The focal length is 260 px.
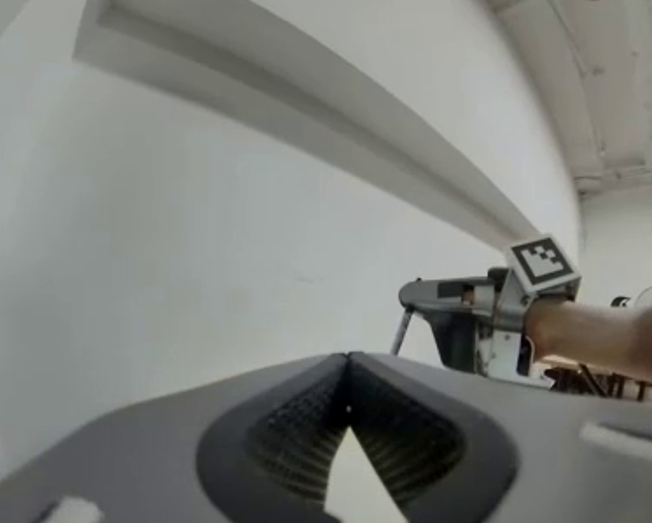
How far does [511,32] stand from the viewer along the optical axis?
1.401 m

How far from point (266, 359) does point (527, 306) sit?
48.2cm

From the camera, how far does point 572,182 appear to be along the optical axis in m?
2.890

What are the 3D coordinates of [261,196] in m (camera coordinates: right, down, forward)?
(-0.137, -0.135, 0.535)

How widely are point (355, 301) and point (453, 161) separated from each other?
0.557m

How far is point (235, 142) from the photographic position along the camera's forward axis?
496 mm

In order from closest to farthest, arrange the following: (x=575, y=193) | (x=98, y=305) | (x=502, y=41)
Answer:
1. (x=98, y=305)
2. (x=502, y=41)
3. (x=575, y=193)

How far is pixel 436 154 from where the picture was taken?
75.5cm

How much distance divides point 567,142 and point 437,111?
3561 millimetres

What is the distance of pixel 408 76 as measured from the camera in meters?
0.559

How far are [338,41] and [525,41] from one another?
239.2 centimetres

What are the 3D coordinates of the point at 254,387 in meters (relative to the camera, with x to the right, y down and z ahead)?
(-0.024, 0.043, 0.085)

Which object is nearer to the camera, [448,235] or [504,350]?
[504,350]

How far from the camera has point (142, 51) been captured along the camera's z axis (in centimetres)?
36.6

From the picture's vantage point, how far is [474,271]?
109.9 cm

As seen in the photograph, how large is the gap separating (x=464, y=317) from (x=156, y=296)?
18.63 inches

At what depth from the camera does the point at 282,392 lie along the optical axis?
3.25 inches

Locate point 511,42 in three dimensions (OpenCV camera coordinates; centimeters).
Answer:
(152.8, -175.1, 143.0)

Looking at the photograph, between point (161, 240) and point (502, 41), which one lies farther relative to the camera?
point (502, 41)

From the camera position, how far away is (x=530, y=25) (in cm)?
126.3

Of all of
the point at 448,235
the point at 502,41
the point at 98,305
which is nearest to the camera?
the point at 98,305

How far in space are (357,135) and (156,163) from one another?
0.520 metres

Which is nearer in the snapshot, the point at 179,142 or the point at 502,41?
the point at 179,142
